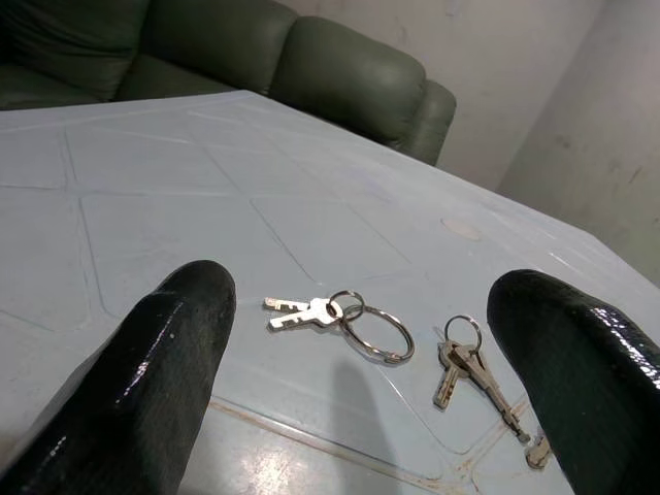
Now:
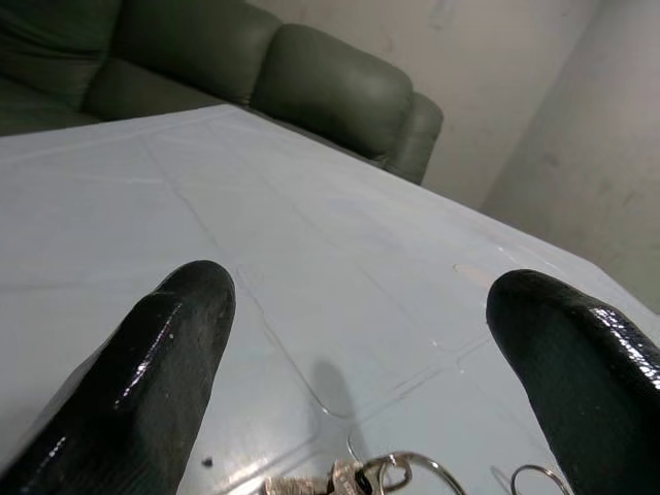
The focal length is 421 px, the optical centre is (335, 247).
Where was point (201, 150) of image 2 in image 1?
[224, 123]
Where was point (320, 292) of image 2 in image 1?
[317, 222]
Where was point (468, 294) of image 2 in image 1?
[450, 239]
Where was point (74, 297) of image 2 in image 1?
[138, 204]
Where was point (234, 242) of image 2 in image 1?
[250, 186]
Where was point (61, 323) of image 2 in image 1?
[131, 216]
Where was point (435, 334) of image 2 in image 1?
[411, 257]
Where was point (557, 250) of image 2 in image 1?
[555, 220]
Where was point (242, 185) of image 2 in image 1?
[258, 150]
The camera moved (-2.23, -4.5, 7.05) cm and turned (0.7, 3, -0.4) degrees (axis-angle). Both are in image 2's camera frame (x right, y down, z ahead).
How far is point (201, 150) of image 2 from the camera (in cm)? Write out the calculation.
In image 1: (224, 123)
Lens distortion: small
Corrected for the turn = (224, 123) rotated by (-0.7, -3, 0.4) degrees = (201, 126)
Parallax in y = 126 - 150 = -24 px
Pixels from centre = 126 - 247 = -121 px
Depth = (focal length * move down - pixels from centre * move ahead) / parallax = (421 * (-4.5) - (-121) * 7.05) / (-24) = (-1894.5 - (-853.05)) / (-24) = -1041.45 / (-24) = 43.4 cm
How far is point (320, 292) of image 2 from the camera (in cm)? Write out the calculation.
In image 1: (317, 222)
Lens distortion: small
Corrected for the turn = (317, 222) rotated by (-0.7, -3, 0.4) degrees = (295, 227)
Parallax in y = 227 - 292 = -65 px
Pixels from centre = 227 - 247 = -20 px
Depth = (focal length * move down - pixels from centre * move ahead) / parallax = (421 * (-4.5) - (-20) * 7.05) / (-65) = (-1894.5 - (-141)) / (-65) = -1753.5 / (-65) = 27.0 cm
